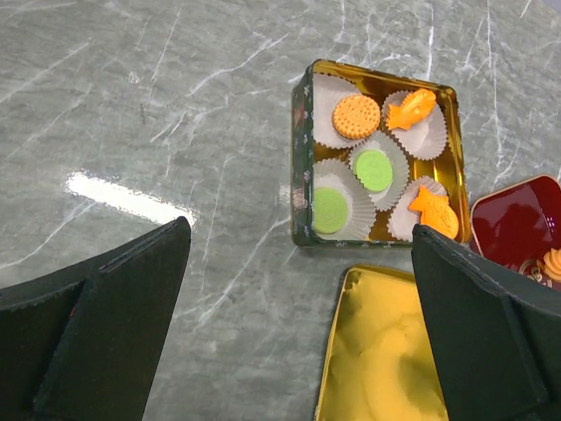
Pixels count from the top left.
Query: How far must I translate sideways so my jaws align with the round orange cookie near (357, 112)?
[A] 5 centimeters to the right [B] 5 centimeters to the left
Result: A
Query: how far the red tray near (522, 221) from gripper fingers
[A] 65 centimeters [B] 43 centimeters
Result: B
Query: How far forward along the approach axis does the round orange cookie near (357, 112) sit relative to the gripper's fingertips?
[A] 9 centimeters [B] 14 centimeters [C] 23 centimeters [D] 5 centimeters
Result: C
